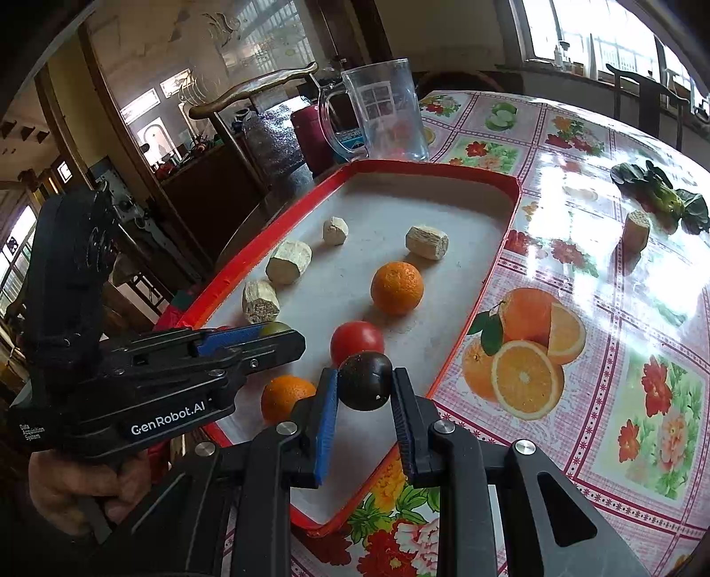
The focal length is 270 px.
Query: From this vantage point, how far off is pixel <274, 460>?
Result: 63 mm.
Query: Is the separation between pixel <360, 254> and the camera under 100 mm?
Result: No.
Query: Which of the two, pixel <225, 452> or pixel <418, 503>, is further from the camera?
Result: Pixel <418, 503>.
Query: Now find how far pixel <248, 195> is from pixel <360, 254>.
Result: 1023 mm.
